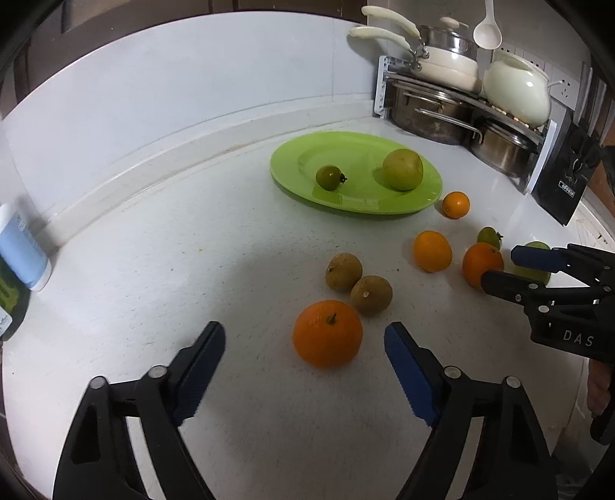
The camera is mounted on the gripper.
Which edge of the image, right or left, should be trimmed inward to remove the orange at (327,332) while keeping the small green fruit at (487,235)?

left

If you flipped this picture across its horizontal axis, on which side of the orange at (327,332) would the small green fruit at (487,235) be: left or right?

right

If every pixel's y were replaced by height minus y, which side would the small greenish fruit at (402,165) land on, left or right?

right

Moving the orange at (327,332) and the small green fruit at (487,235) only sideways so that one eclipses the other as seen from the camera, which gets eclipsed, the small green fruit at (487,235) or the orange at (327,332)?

the small green fruit

